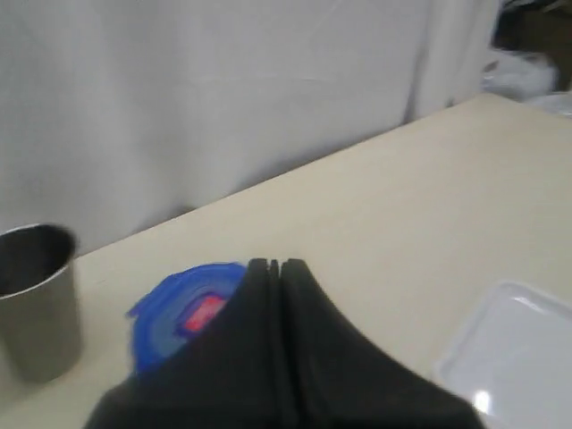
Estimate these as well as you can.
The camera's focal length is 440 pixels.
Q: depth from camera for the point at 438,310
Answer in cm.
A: 48.1cm
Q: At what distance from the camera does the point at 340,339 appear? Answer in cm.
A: 7.8cm
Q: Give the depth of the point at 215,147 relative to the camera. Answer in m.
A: 0.614m
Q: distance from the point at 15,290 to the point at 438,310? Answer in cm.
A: 42.2cm
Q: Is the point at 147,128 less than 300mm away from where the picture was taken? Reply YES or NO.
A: NO
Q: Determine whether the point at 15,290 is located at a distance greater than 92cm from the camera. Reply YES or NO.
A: NO
